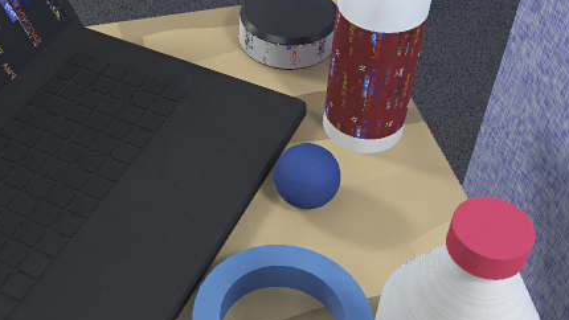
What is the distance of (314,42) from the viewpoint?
67.3 cm

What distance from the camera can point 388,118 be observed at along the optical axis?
0.609 metres

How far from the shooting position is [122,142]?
60.9cm

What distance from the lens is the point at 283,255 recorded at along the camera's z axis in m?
0.533

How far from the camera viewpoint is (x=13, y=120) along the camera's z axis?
2.028ft

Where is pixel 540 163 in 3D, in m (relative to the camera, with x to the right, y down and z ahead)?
(0.262, 0.002, 0.884)

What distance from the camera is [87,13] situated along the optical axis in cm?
180.1

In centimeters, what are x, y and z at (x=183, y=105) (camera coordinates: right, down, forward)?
(-8.1, -4.4, 64.0)

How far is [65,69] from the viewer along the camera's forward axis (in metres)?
0.661

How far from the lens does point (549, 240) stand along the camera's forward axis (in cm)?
89.5

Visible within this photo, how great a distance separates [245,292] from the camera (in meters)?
0.538

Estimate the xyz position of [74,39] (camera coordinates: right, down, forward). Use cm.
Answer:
(-18.3, -10.6, 69.0)
